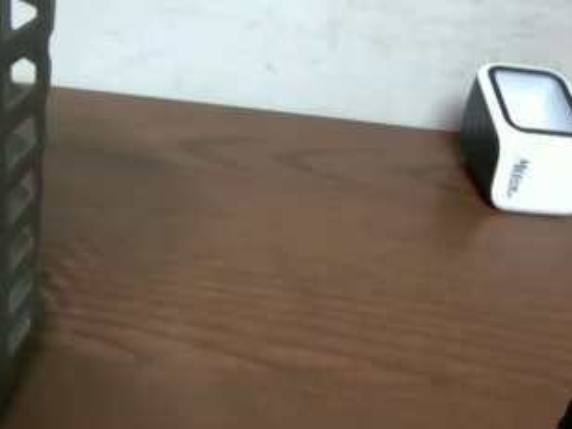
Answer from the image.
What is the Euclidean distance between the spot at (415, 12) and the spot at (184, 201)? (Unit: millimetres) 287
Between the spot at (415, 12) and the spot at (275, 350), which is at greater depth? spot at (415, 12)
Would you say the spot at (498, 188) is behind the spot at (351, 311), depth-wise, from the camera's view? Return a boolean. True
